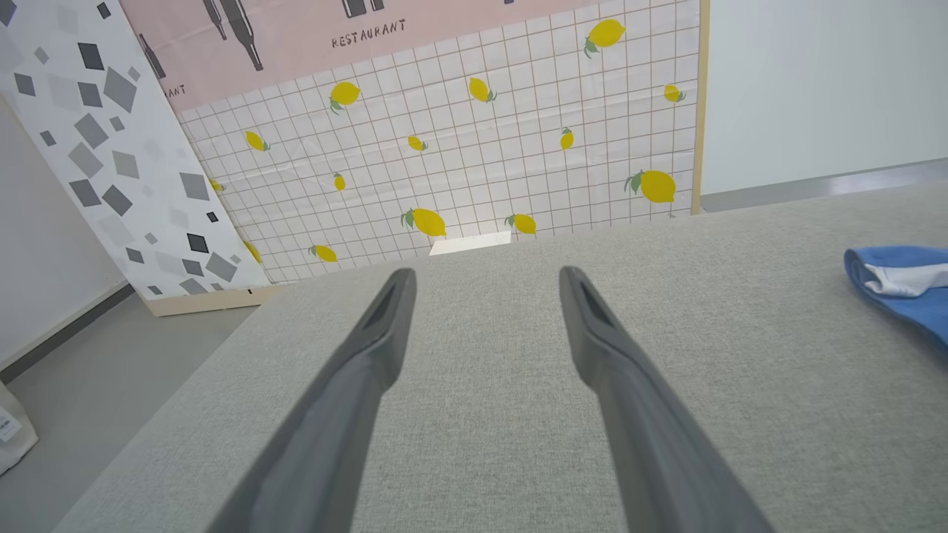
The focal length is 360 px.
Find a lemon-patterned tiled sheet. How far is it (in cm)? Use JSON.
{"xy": [512, 128], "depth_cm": 84.6}
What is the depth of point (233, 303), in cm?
124.8
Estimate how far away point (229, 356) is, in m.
0.381
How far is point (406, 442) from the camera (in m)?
0.232
